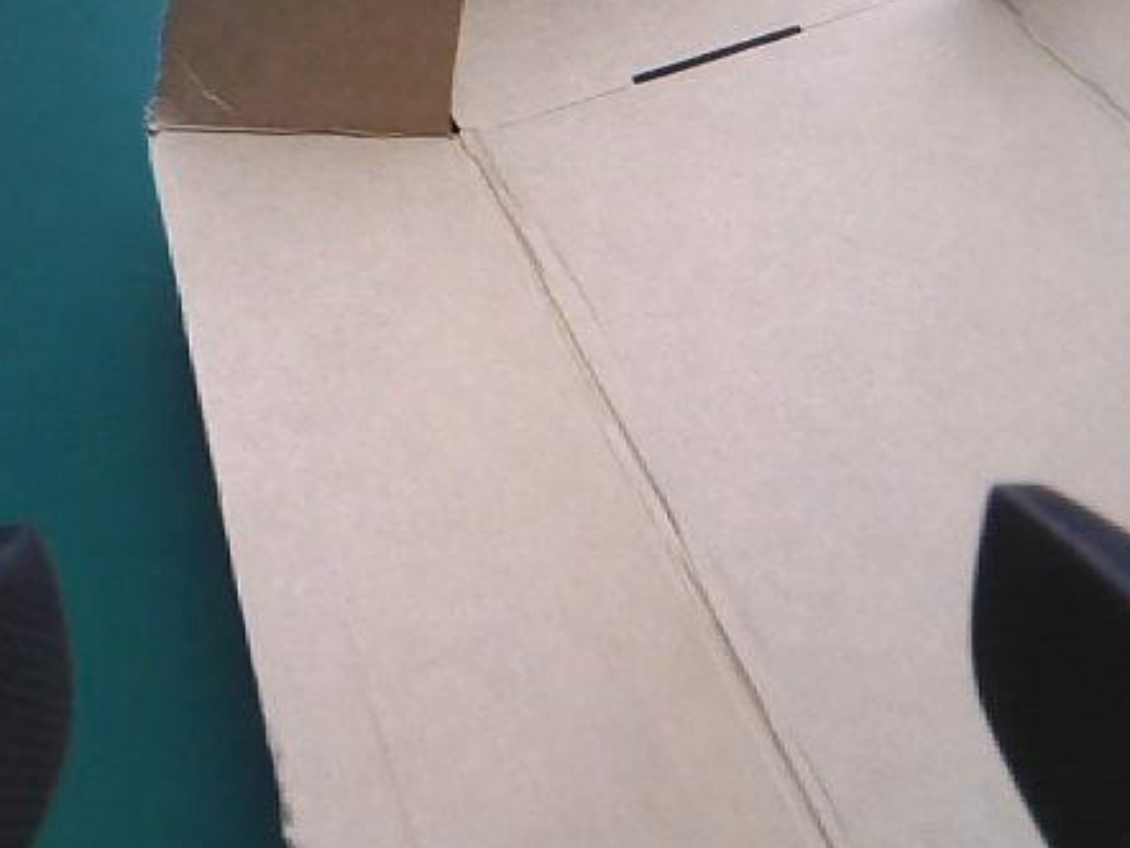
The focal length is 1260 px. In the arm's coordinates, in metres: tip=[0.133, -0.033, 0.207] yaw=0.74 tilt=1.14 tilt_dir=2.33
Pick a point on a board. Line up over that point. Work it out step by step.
Board: at (842, 305)
Where the gripper would land: below the picture
Offset right in the picture ~ 0.085 m
Offset up in the picture ~ 0.165 m
Picture right, in the arm's axes = (cos(yaw), sin(yaw)) = (cos(0.74), sin(0.74)) = (0.738, 0.674)
Picture up, in the arm's axes = (-sin(yaw), cos(yaw)) = (-0.674, 0.738)
Move = offset right * picture right + offset up * picture up = 0.085 * (0.738, 0.674) + 0.165 * (-0.674, 0.738) = (-0.048, 0.179) m
Goal = tip + move = (0.133, -0.033) + (-0.048, 0.179) = (0.085, 0.146) m
Distance to move = sqrt((-0.048)**2 + 0.179**2) = 0.185 m
Lined up before moving (within 0.02 m)? 0.185 >= 0.02, so no
